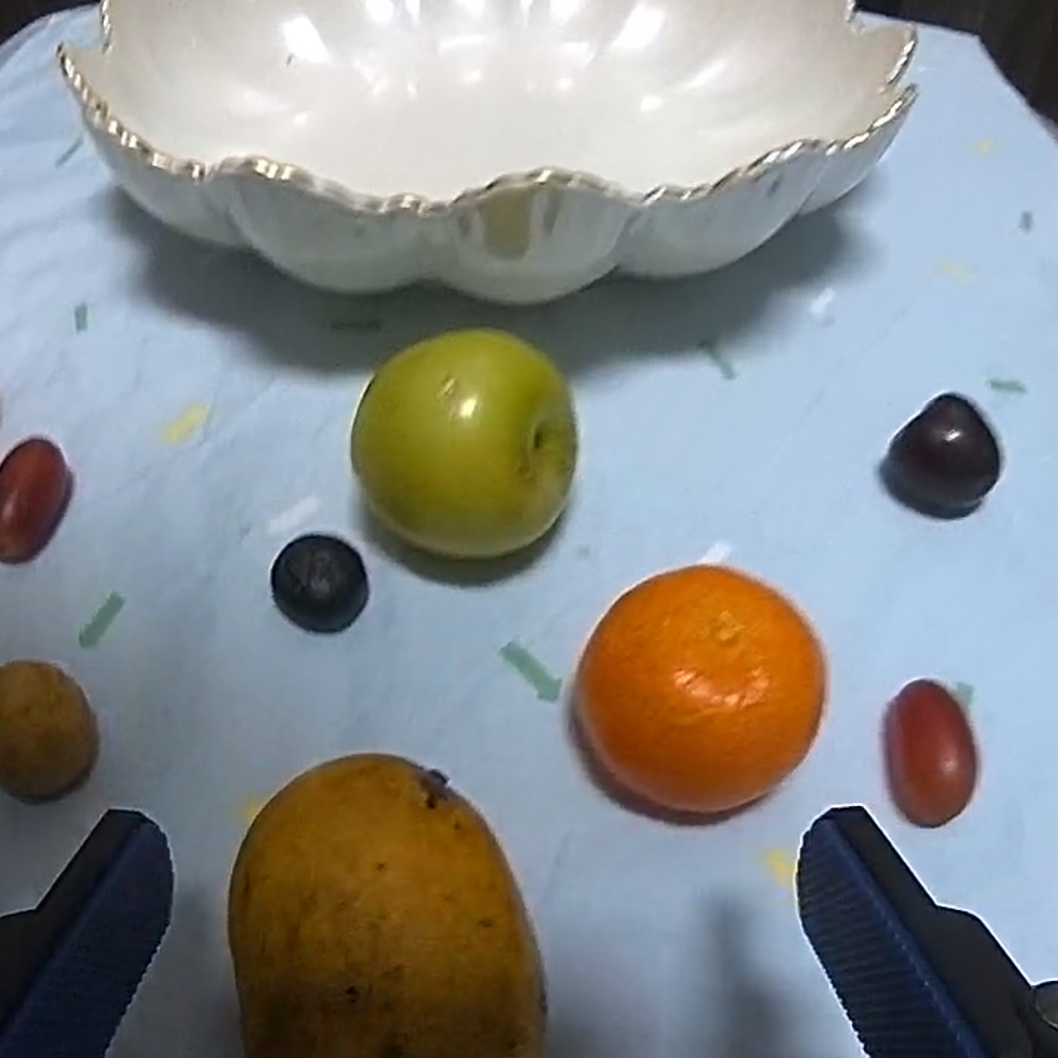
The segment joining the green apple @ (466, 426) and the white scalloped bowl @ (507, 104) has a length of 21.4 centimetres.
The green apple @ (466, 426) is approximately 4.6 centimetres in width.
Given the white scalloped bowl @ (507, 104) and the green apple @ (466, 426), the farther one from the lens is the white scalloped bowl.
